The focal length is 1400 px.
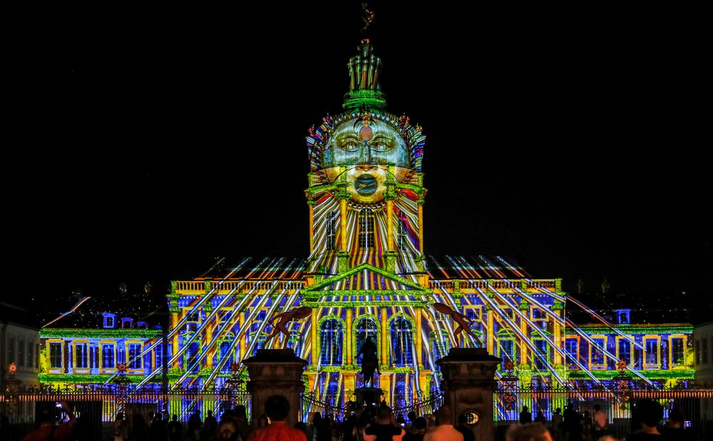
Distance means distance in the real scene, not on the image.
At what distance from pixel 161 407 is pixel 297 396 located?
21.5 m

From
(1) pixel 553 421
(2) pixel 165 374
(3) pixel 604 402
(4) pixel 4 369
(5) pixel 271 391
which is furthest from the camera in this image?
(4) pixel 4 369

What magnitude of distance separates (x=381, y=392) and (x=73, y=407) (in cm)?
2075

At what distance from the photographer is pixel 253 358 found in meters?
35.6

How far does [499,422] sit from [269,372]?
15571 millimetres

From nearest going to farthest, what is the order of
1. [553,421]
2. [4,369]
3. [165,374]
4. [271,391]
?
[271,391], [553,421], [165,374], [4,369]

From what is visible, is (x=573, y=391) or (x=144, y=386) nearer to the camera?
(x=573, y=391)

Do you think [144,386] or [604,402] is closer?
[604,402]

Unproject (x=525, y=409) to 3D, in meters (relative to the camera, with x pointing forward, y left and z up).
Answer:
(36.88, -4.45, -4.99)

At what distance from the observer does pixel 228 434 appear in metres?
23.1

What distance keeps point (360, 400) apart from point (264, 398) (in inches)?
864

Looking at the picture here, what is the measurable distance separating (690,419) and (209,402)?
24717 millimetres

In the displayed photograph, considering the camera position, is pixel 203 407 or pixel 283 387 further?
pixel 203 407

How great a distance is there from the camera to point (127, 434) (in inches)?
1603

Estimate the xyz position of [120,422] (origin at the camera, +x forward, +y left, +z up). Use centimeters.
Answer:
(3634, 615, -525)

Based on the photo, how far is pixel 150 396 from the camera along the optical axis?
140 ft

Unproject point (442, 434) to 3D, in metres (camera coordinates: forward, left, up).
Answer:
(21.58, -1.33, -3.31)

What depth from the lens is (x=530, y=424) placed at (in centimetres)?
1577

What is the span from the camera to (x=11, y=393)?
3881 centimetres

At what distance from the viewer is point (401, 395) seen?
7719cm

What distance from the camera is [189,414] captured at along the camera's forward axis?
5616cm

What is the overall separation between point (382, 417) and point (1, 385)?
182ft
